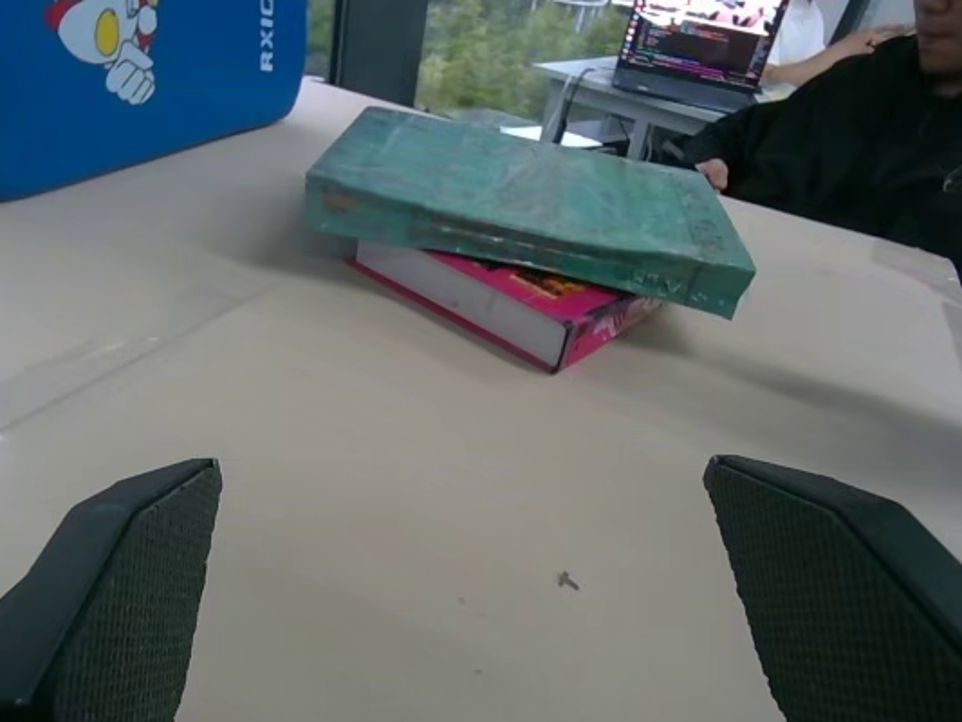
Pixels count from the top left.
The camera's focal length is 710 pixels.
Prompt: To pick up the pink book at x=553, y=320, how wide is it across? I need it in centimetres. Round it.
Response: 4 cm

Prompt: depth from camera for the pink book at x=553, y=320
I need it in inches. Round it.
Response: 13 in

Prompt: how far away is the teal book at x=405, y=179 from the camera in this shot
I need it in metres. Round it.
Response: 0.38 m

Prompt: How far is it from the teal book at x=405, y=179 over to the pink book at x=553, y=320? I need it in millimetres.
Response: 117 mm

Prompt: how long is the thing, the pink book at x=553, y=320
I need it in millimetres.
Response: 132 mm

